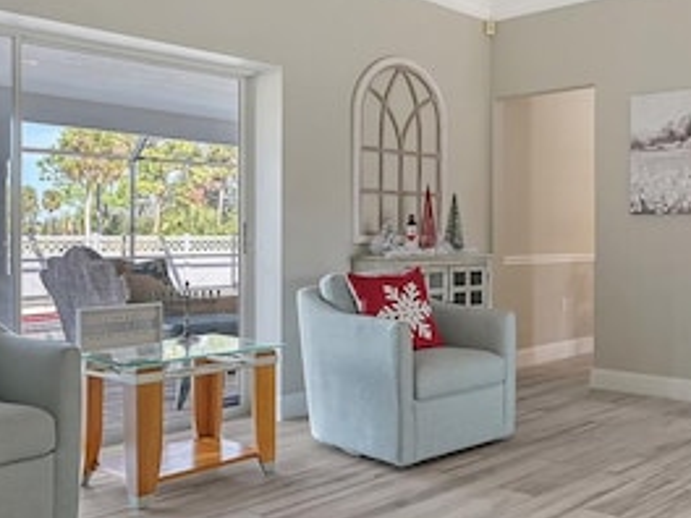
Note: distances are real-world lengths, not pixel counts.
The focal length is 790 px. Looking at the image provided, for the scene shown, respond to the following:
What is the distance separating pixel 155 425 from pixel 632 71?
140 inches

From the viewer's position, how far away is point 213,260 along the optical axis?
4.77 m

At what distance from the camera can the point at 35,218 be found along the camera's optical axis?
164 inches

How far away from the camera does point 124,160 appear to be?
4446mm

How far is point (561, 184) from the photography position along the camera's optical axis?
645cm

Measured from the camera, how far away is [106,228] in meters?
4.37

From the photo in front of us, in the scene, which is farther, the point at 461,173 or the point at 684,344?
the point at 461,173

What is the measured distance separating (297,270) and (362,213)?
0.61 m

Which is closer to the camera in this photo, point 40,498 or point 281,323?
point 40,498

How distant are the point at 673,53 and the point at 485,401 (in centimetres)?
256

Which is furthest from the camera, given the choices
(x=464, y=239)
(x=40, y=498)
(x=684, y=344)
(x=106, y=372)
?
(x=464, y=239)

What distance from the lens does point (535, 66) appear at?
5.51 metres

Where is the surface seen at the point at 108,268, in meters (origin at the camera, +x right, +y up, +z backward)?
(-1.15, -0.04, -4.39)

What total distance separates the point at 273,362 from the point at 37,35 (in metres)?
1.91

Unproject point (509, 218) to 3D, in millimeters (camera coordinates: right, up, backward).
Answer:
(1259, 312, -5969)

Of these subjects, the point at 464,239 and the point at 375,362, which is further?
the point at 464,239

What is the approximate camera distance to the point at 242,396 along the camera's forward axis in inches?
190

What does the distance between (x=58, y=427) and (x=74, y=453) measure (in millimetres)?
106

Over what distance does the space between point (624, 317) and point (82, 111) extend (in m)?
3.38

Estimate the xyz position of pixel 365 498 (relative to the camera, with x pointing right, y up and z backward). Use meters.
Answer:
(0.10, -0.96, -3.28)

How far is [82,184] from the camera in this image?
169 inches

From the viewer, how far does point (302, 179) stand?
4803 mm

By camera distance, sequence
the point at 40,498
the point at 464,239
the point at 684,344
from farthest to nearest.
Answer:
the point at 464,239
the point at 684,344
the point at 40,498
